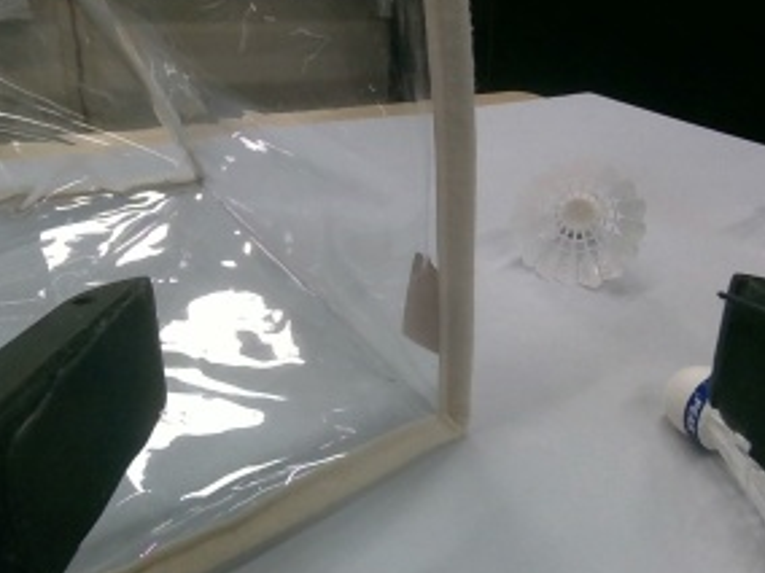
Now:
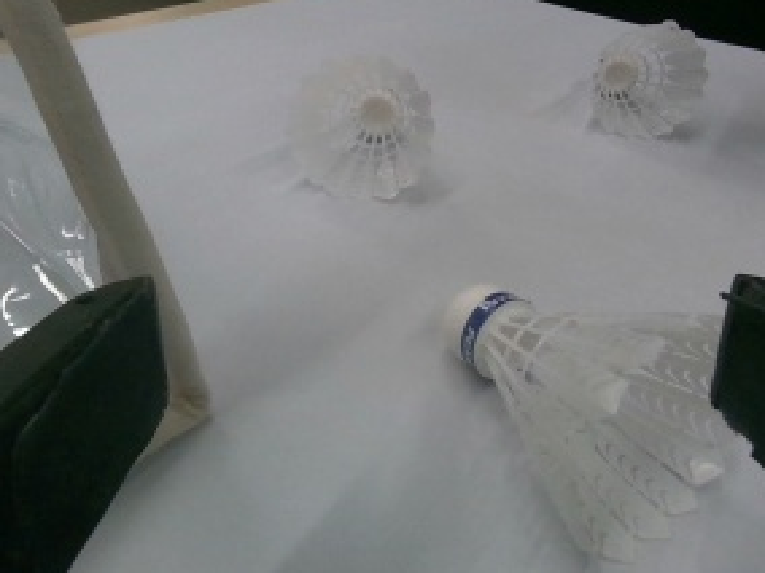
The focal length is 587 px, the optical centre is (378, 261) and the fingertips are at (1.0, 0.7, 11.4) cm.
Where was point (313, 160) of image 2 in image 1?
[528, 245]
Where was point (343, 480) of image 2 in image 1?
[582, 506]
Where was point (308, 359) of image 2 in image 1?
[539, 404]
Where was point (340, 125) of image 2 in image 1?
[546, 218]
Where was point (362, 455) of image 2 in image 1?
[596, 490]
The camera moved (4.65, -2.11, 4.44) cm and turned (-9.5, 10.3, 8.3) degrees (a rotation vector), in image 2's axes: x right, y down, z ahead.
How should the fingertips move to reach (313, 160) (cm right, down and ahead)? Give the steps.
In image 1: (528, 245)
Lens distortion: small
With the camera's turn undone = (528, 245) rotated by (9.5, -10.3, -8.3) degrees = (411, 134)
Disparity in x = 411 − 313 = 98 px
Pixels from centre = 411 − 378 = 33 px
Depth = (focal length × move right − pixels from centre × move ahead) ÷ disparity = (587 × 4.65 − 33 × 4.44) ÷ 98 = (2729.55 − 146.52) ÷ 98 = 2583.03 ÷ 98 = 26.4 cm
Right of the camera = (x − centre x) × depth ÷ focal length = (313 − 378) × 26.4 ÷ 587 = -2.9 cm
Down from the camera = (y − centre y) × depth ÷ focal length = (160 − 261) × 26.4 ÷ 587 = -4.5 cm
Offset = (right, down, depth) − fingertips = (-2.9, -4.5, 26.4) − (1.0, 0.7, 11.4) = (-3.9, -5.2, 15.0) cm
Between the fingers? no
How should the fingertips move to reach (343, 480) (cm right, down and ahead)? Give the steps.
In image 1: (582, 506)
Lens distortion: small
With the camera's turn undone = (582, 506) rotated by (9.5, -10.3, -8.3) degrees = (486, 369)
Disparity in x = 486 − 343 = 143 px
Pixels from centre = 486 − 378 = 108 px
Depth = (focal length × move right − pixels from centre × move ahead) ÷ disparity = (587 × 4.65 − 108 × 4.44) ÷ 143 = (2729.55 − 479.52) ÷ 143 = 2250.03 ÷ 143 = 15.7 cm
Right of the camera = (x − centre x) × depth ÷ focal length = (343 − 378) × 15.7 ÷ 587 = -0.9 cm
Down from the camera = (y − centre y) × depth ÷ focal length = (480 − 261) × 15.7 ÷ 587 = 5.9 cm
Offset = (right, down, depth) − fingertips = (-0.9, 5.9, 15.7) − (1.0, 0.7, 11.4) = (-1.9, 5.2, 4.3) cm
Between the fingers? no
